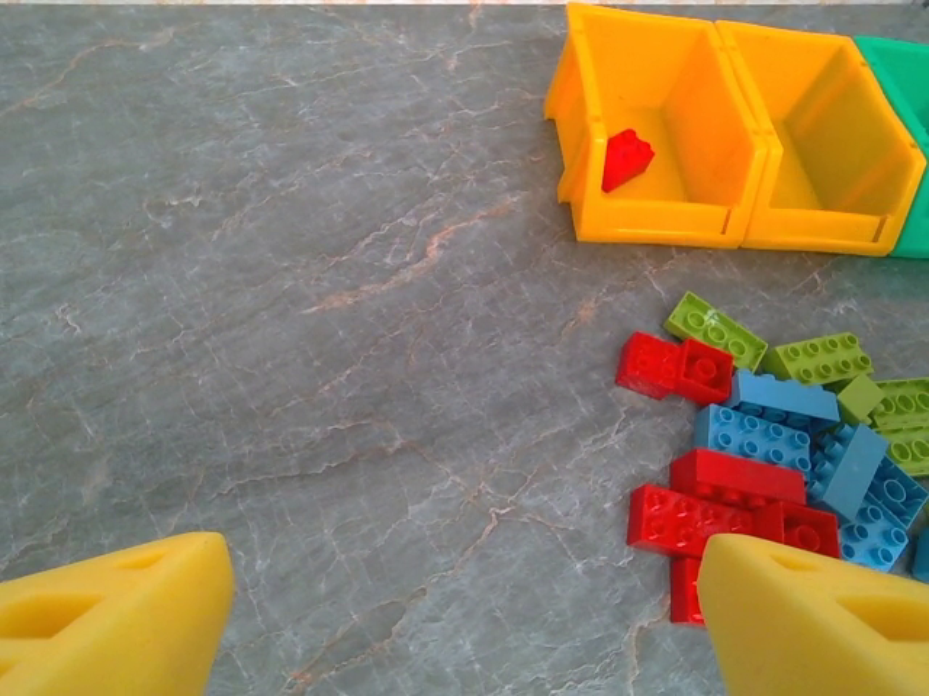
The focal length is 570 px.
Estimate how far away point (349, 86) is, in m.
0.458
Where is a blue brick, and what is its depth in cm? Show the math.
Pixel: (801, 406)
Opposite edges: (732, 390), (838, 414)
Size in pixels = √((838 − 732)² + (414 − 390)²) = 109 px
Actual size ≈ 6.7 cm
Depth = focal length × actual size ÷ size in pixels = 570 × 6.7 ÷ 109 = 35.0 cm
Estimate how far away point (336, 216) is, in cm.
39.5
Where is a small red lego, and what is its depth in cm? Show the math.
Pixel: (685, 569)
Opposite edges: (687, 558), (687, 622)
Size in pixels = 622 − 558 = 64 px
Actual size ≈ 3.1 cm
Depth = focal length × actual size ÷ size in pixels = 570 × 3.1 ÷ 64 = 27.6 cm
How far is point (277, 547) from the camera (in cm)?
29.2
